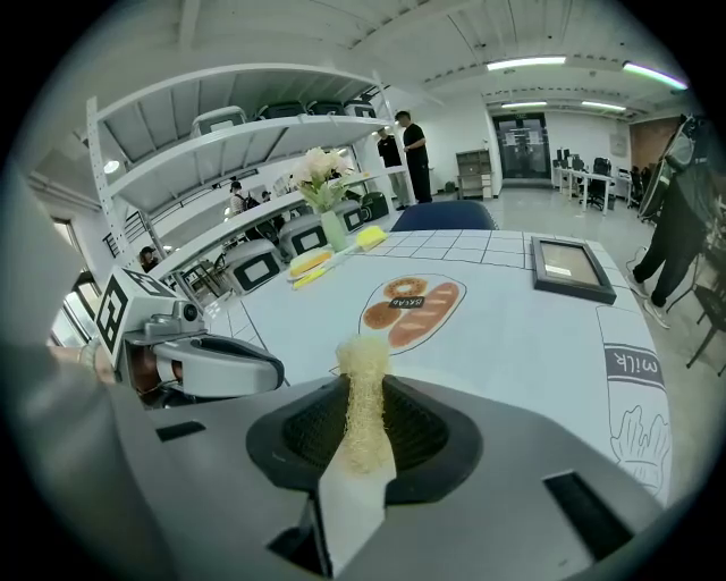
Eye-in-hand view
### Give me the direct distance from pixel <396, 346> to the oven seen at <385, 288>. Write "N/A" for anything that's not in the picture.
N/A

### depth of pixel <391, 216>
The distance between the lens and pixel <391, 216> is 1551 mm.

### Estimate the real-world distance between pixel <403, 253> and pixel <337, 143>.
The direct distance between pixel <403, 253> and pixel <337, 143> works out to 1663 mm.

